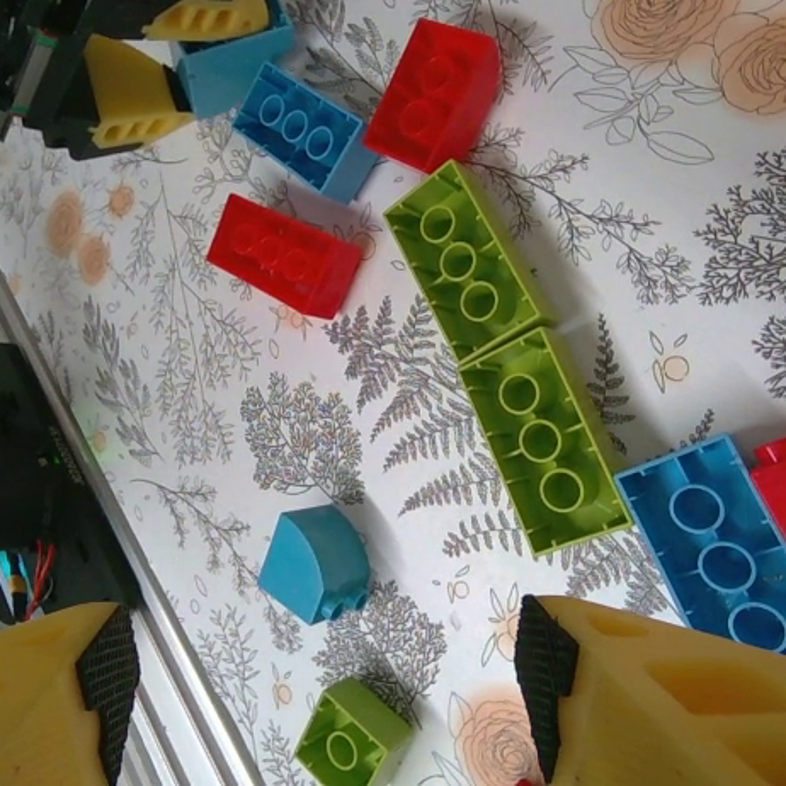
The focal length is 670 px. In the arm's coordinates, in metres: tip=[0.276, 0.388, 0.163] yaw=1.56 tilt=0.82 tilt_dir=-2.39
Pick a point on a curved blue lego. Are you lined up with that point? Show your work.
Curved blue lego: at (317, 563)
Where the gripper would land, going straight down: (584, 534)
Error right in the picture ≈ -0.090 m
Error up in the picture ≈ -0.013 m
Picture right, in the arm's axes = (cos(yaw), sin(yaw)) = (cos(1.56), sin(1.56)) = (0.011, 1.000)
Picture up, in the arm's axes = (-sin(yaw), cos(yaw)) = (-1.000, 0.011)
Move = error right * picture right + error up * picture up = -0.090 * (0.011, 1.000) + (-0.013) * (-1.000, 0.011) = (0.012, -0.090) m
New position = tip + move = (0.276, 0.388) + (0.012, -0.090) = (0.288, 0.298) m
Distance to move = sqrt(0.012^2 + (-0.090)^2) = 0.091 m
Lined up (within 0.02 m)? 0.091 >= 0.02, so no
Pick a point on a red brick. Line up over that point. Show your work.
Red brick: at (283, 254)
Where the gripper would land, going straight down: (584, 534)
Error right in the picture ≈ -0.108 m
Error up in the picture ≈ 0.107 m
Picture right, in the arm's axes = (cos(yaw), sin(yaw)) = (cos(1.56), sin(1.56)) = (0.011, 1.000)
Picture up, in the arm's axes = (-sin(yaw), cos(yaw)) = (-1.000, 0.011)
Move = error right * picture right + error up * picture up = -0.108 * (0.011, 1.000) + 0.107 * (-1.000, 0.011) = (-0.108, -0.107) m
New position = tip + move = (0.276, 0.388) + (-0.108, -0.107) = (0.168, 0.281) m
Distance to move = sqrt((-0.108)^2 + (-0.107)^2) = 0.152 m
Lined up already (within 0.02 m)? 0.152 >= 0.02, so no
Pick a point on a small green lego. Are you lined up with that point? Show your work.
Small green lego: at (347, 744)
Where the gripper would land, going straight down: (584, 534)
Error right in the picture ≈ -0.090 m
Error up in the picture ≈ -0.081 m
Picture right, in the arm's axes = (cos(yaw), sin(yaw)) = (cos(1.56), sin(1.56)) = (0.011, 1.000)
Picture up, in the arm's axes = (-sin(yaw), cos(yaw)) = (-1.000, 0.011)
Move = error right * picture right + error up * picture up = -0.090 * (0.011, 1.000) + (-0.081) * (-1.000, 0.011) = (0.080, -0.091) m
New position = tip + move = (0.276, 0.388) + (0.080, -0.091) = (0.356, 0.297) m
Distance to move = sqrt(0.080^2 + (-0.091)^2) = 0.121 m
Lined up (within 0.02 m)? 0.121 >= 0.02, so no
